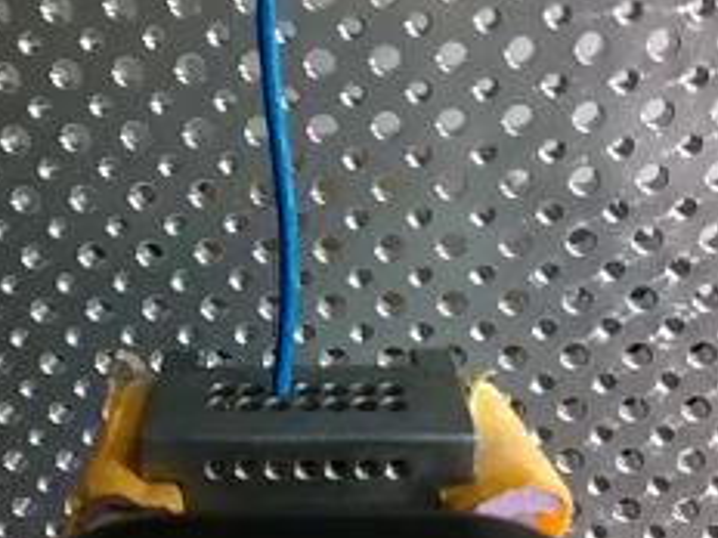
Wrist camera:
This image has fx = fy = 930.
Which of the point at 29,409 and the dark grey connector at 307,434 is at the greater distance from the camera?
the point at 29,409
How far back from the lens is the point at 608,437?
approx. 32.8 centimeters
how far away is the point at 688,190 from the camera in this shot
approx. 29.6 centimeters
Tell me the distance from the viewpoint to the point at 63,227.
approx. 30.9 centimeters
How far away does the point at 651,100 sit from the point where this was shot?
approx. 28.7 centimeters
